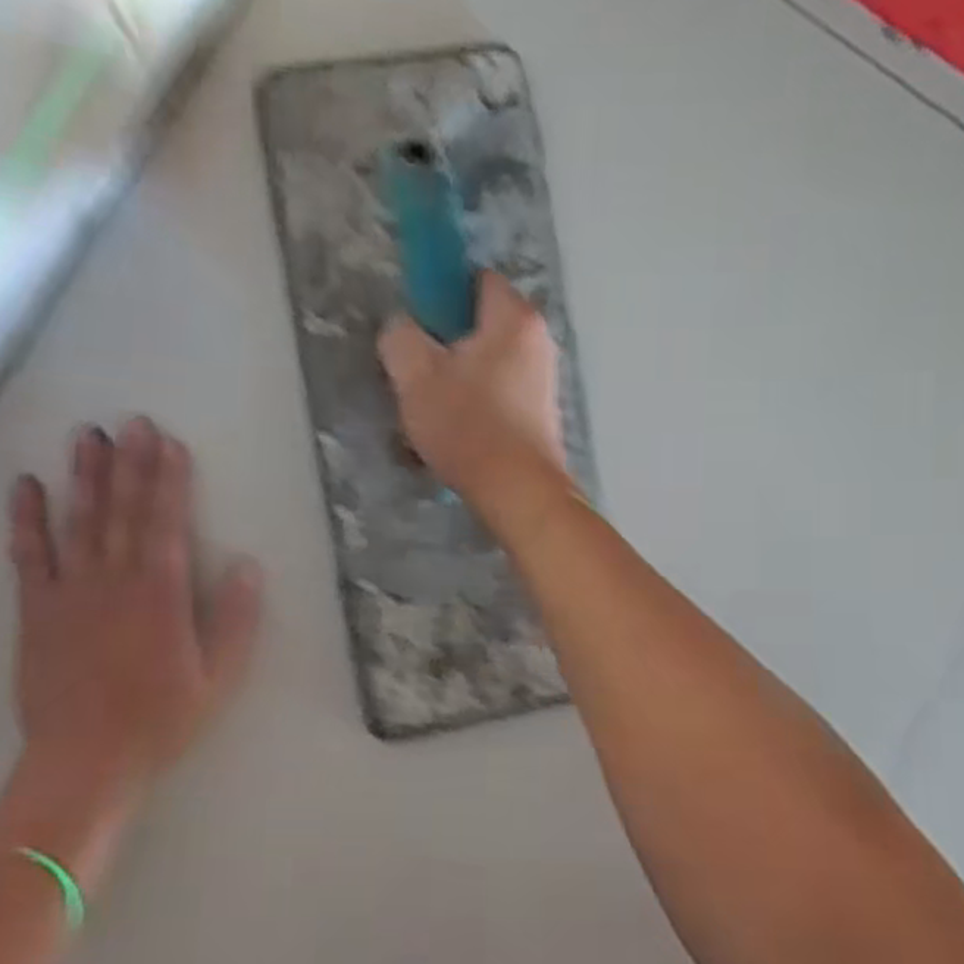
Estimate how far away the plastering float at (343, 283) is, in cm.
48.8
